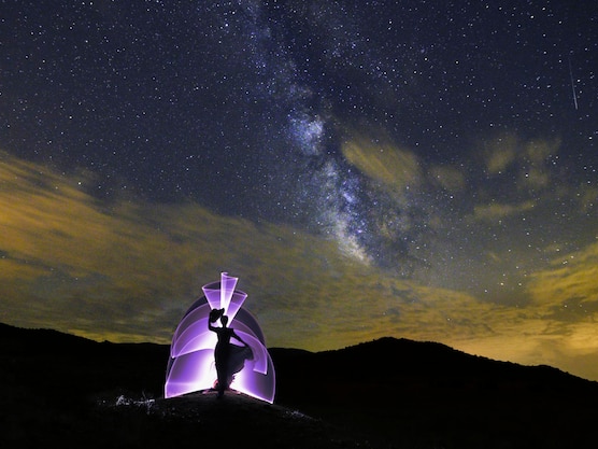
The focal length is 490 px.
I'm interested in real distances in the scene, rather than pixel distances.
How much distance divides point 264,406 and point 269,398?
3.68 m

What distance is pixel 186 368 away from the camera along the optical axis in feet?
45.2

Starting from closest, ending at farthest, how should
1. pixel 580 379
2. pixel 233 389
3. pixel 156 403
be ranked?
pixel 156 403
pixel 233 389
pixel 580 379

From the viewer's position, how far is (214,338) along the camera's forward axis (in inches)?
559

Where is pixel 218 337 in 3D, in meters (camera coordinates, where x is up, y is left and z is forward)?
(-2.59, 1.83, 11.25)

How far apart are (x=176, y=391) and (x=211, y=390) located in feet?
7.48

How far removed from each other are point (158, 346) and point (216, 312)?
4658 cm

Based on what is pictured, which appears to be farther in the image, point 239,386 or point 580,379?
point 580,379

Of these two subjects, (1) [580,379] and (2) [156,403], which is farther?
(1) [580,379]

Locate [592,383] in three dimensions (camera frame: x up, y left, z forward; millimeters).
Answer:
(-11421, -20954, 35068)

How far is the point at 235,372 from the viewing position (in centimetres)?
1139

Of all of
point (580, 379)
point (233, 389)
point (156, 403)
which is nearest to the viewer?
point (156, 403)

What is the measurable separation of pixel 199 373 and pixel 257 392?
6.62 ft

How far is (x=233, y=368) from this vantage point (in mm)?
11326

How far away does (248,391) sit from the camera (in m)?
12.9

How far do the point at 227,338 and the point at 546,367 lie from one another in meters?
40.8

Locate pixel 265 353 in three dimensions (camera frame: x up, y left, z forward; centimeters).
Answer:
(-346, 90, 1315)

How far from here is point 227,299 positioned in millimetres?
12447

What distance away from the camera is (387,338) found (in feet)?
184

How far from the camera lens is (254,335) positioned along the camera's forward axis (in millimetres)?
13294

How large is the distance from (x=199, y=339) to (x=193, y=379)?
44.3 inches

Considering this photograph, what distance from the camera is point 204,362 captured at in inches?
559
